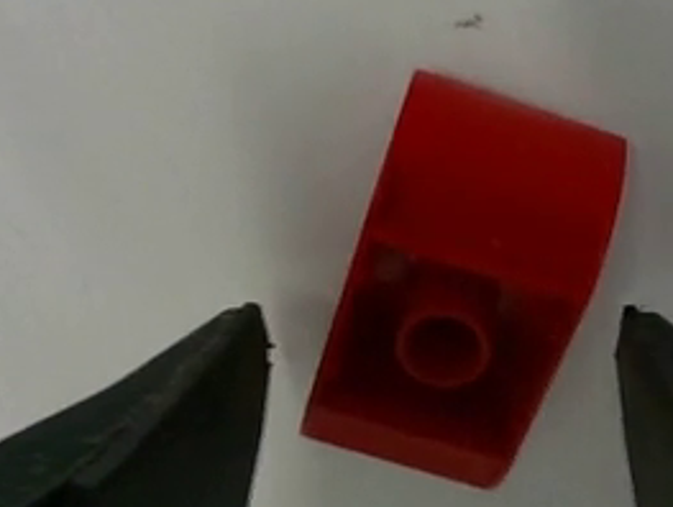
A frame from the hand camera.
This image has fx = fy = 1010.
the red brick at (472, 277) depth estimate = 139 mm
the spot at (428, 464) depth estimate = 158 mm
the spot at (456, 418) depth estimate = 154 mm
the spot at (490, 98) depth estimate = 139 mm
